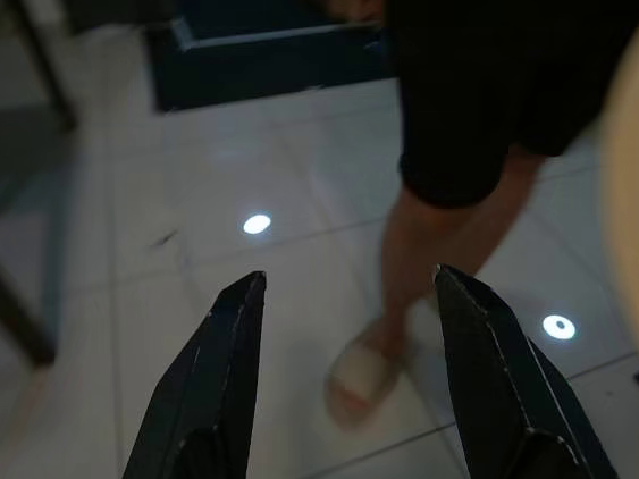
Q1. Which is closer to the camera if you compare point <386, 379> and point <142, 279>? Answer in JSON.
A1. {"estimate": "point <386, 379>"}

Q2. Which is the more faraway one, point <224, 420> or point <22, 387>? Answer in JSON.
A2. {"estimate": "point <22, 387>"}

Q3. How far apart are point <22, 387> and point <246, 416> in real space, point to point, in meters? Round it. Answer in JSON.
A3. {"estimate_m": 0.99}

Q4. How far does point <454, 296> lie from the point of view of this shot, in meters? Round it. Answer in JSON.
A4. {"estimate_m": 0.10}

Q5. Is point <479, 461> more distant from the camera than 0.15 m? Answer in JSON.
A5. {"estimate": false}

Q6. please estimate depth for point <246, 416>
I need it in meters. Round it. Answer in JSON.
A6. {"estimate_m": 0.08}

